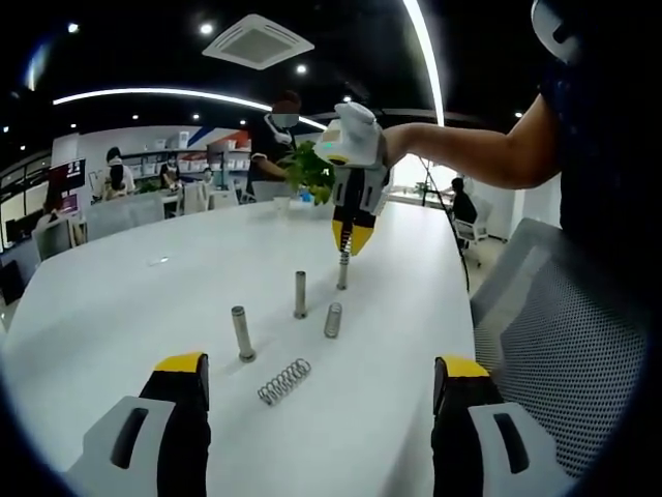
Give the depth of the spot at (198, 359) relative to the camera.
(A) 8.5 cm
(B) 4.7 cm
A

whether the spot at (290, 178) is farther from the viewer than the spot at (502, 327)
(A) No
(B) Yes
B

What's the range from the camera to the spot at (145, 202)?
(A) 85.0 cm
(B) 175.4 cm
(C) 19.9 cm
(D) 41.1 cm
A

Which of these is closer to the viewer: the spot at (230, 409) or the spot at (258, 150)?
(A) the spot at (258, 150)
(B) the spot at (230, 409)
B

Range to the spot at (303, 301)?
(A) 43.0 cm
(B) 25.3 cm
B

